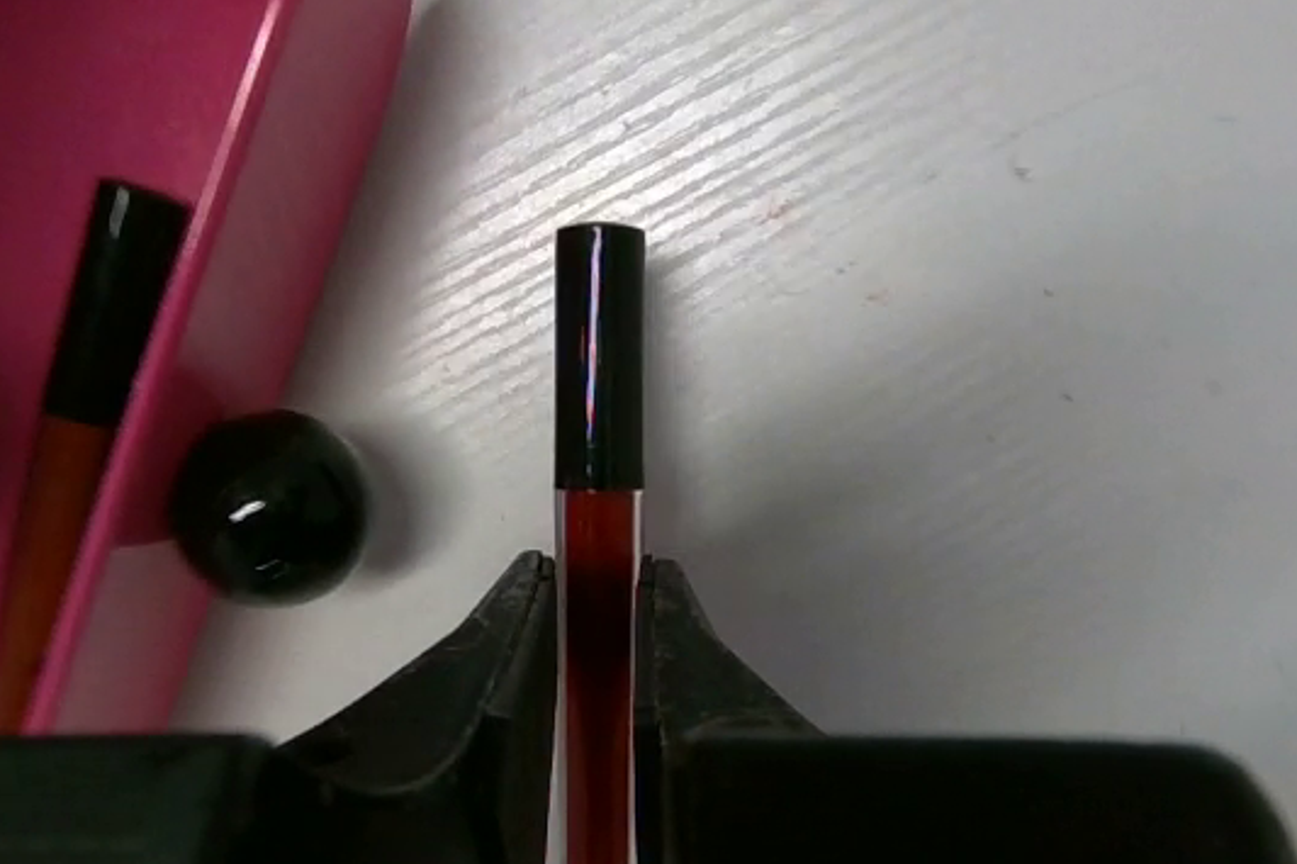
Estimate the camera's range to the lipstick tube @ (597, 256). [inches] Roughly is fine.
5 inches.
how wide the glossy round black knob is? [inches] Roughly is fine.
1 inch.
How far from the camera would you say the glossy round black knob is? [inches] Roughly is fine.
5 inches.
